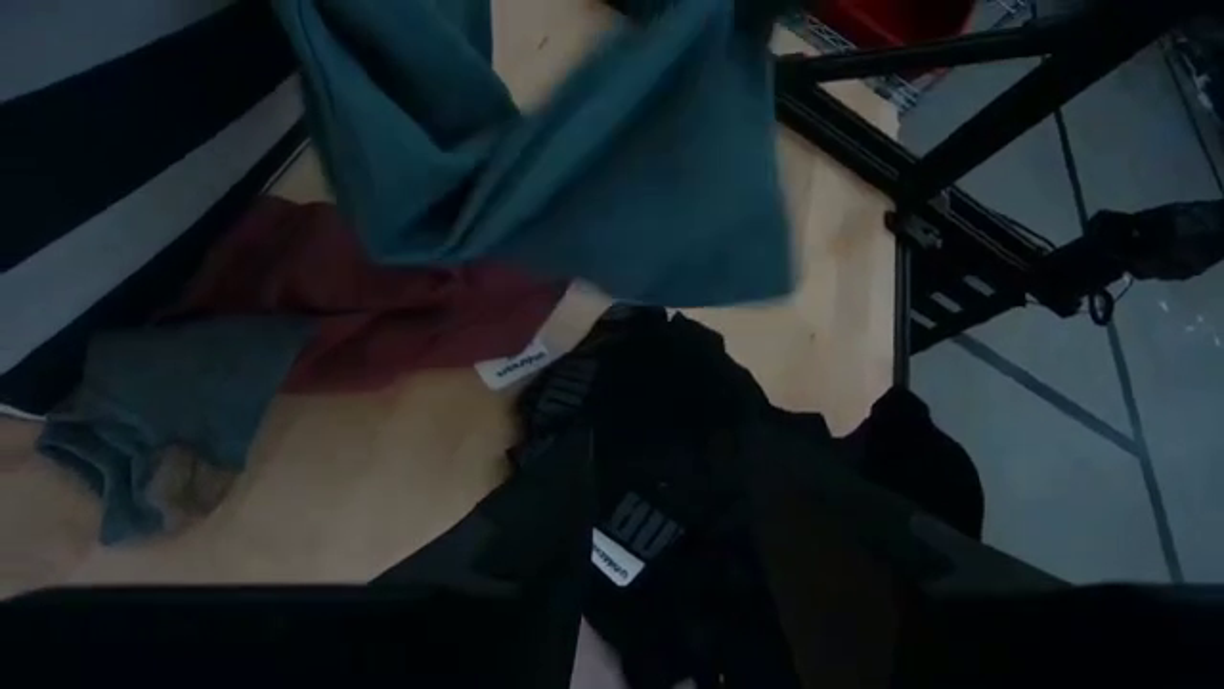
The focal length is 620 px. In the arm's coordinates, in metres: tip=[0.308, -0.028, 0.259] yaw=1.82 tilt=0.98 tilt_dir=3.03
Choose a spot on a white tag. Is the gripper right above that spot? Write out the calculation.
White tag: pixel (503, 372)
Going straight down, the gripper lands at: (395, 628)
Offset right in the picture: about 0.038 m
Offset up in the picture: about 0.152 m
Picture right, in the arm's axes = (cos(yaw), sin(yaw)) = (cos(1.82), sin(1.82)) = (-0.247, 0.969)
Picture up, in the arm's axes = (-sin(yaw), cos(yaw)) = (-0.969, -0.247)
Move = offset right * picture right + offset up * picture up = 0.038 * (-0.247, 0.969) + 0.152 * (-0.969, -0.247) = (-0.157, -0.001) m
Target = tip + move = (0.308, -0.028) + (-0.157, -0.001) = (0.151, -0.029) m
Length of the move = sqrt((-0.157)^2 + (-0.001)^2) = 0.157 m
Lined up (within 0.02 m)? 0.157 >= 0.02, so no
